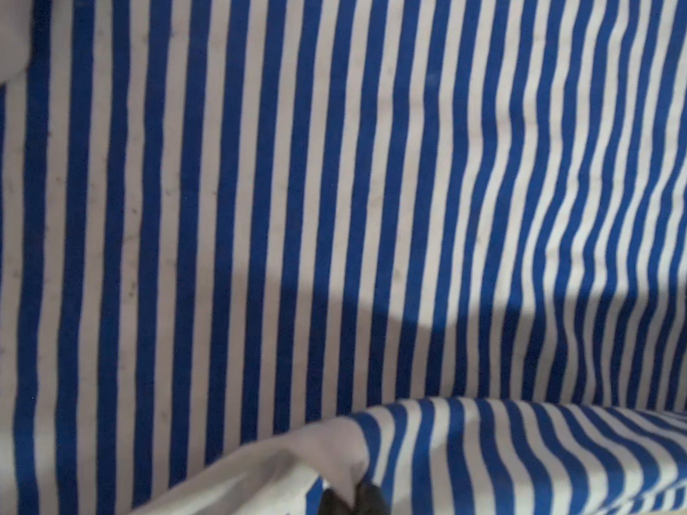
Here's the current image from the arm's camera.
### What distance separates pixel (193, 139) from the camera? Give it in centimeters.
The distance between the lens and pixel (193, 139) is 11.5 centimeters.

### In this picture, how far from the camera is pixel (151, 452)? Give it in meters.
The camera is separated from pixel (151, 452) by 0.121 meters.

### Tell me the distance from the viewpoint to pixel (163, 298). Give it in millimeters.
The z-distance from the camera to pixel (163, 298) is 118 millimeters.

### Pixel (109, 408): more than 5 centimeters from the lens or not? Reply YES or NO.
YES

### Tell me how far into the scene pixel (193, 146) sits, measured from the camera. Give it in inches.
Seen from the camera, pixel (193, 146) lies at a depth of 4.5 inches.

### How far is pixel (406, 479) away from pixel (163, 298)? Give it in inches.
The vector from pixel (406, 479) to pixel (163, 298) has a length of 3.2 inches.

